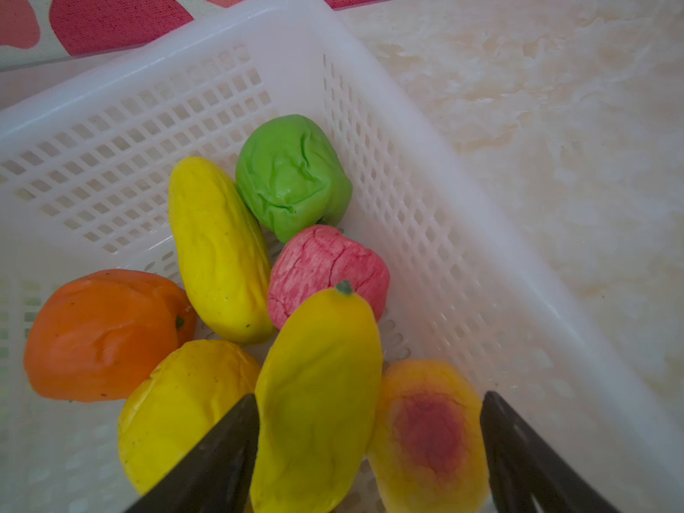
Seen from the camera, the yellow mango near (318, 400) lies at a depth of 4.1 inches.
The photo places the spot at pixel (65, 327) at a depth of 6.3 inches.
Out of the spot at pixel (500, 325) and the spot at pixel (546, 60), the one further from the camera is the spot at pixel (546, 60).
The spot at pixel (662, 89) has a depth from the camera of 8.5 inches.
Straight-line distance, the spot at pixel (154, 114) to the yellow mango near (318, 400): 7.6 inches.
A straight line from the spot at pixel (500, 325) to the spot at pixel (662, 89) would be 11.2 inches long.
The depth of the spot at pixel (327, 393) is 4.1 inches.
